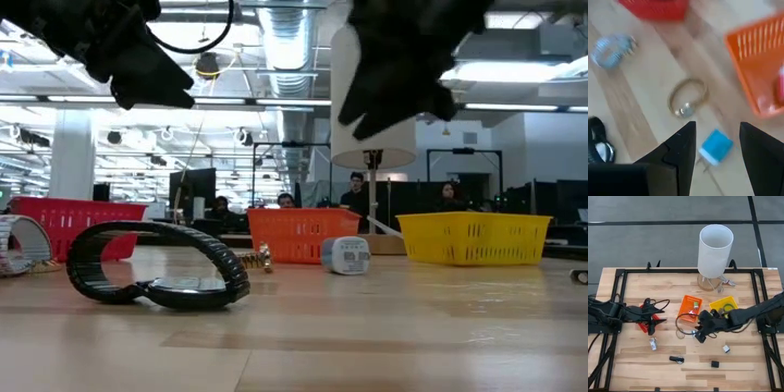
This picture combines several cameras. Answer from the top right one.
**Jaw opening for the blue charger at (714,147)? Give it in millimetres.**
about 30 millimeters

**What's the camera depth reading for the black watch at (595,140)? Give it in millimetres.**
about 252 millimeters

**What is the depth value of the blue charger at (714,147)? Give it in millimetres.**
about 202 millimeters

